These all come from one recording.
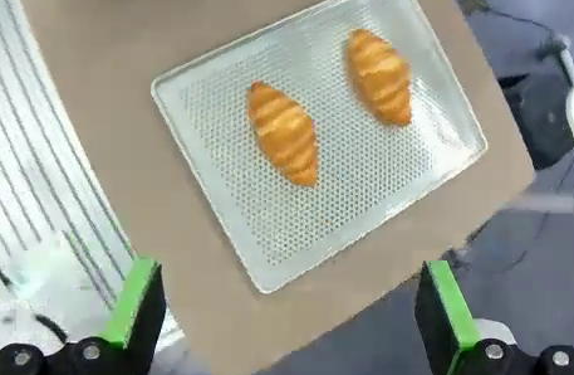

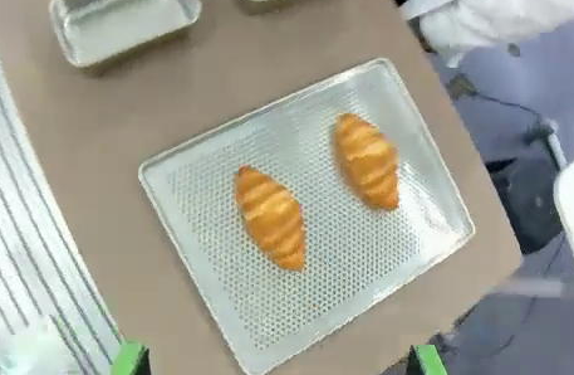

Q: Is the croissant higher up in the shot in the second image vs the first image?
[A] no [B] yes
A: [A] no
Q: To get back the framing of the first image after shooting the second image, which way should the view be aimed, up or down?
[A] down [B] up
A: [A] down
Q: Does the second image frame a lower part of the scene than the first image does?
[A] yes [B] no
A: [B] no
